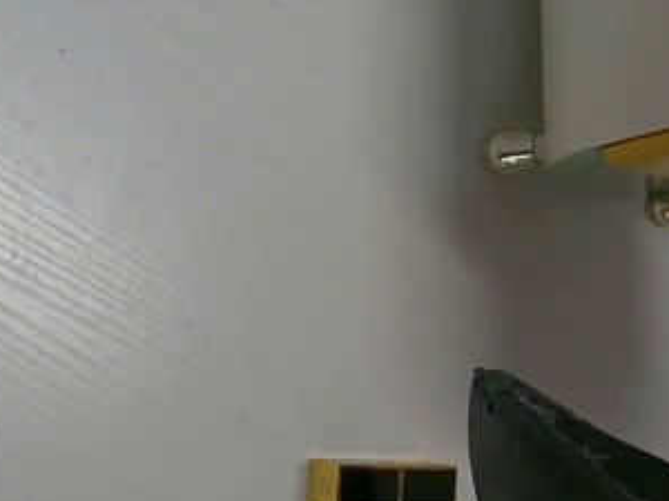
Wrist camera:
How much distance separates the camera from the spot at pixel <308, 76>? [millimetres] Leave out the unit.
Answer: 421
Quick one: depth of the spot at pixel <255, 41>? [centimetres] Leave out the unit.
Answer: 40.3
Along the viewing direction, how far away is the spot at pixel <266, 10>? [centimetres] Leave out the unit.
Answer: 40.9
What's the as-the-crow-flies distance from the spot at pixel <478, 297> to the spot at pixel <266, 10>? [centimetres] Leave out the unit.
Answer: 18.8
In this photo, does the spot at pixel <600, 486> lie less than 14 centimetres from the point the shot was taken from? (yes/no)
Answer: Yes.
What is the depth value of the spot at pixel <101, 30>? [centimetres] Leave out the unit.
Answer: 35.7
